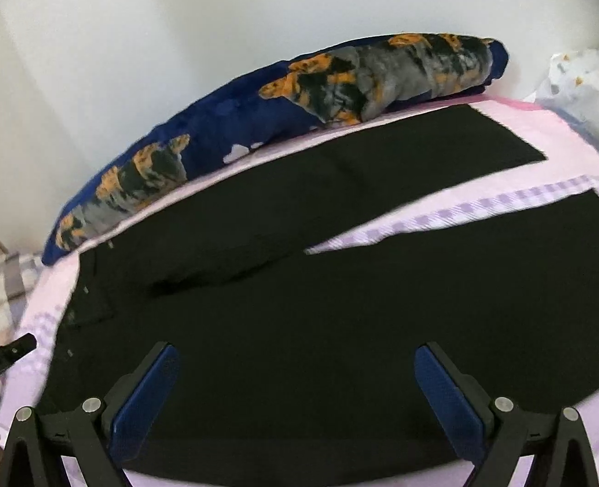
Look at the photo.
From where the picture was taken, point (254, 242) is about 11.9in away.
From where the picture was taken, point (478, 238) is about 8.7in away.
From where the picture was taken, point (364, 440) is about 5.8in away.
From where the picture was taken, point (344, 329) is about 8.2in away.
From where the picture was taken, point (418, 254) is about 9.2in away.
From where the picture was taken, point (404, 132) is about 14.6in away.
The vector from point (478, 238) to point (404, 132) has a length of 8.6in.
